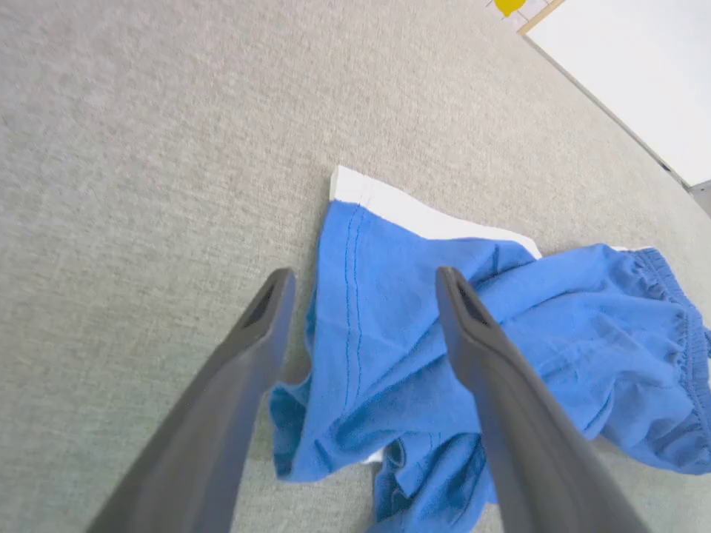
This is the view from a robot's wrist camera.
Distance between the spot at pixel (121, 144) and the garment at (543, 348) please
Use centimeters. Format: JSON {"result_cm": 21.7}
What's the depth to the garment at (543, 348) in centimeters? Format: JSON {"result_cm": 19.0}
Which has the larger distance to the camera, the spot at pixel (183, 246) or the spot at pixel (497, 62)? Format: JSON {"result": "spot at pixel (497, 62)"}
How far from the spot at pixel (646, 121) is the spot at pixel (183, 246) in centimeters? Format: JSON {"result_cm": 152.7}
